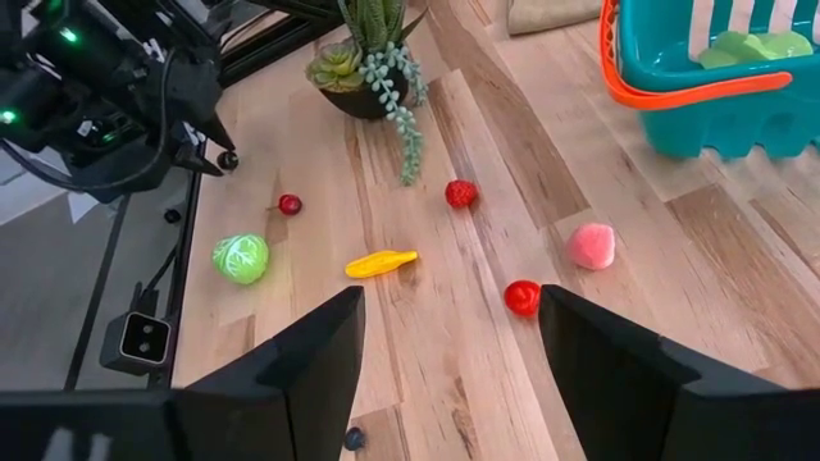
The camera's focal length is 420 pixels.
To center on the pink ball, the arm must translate right.
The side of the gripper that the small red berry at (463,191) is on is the right.
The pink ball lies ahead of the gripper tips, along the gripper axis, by six inches.
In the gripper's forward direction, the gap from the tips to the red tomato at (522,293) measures six inches.
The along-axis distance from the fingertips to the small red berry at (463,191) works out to nine inches.
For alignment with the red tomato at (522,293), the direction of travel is right.
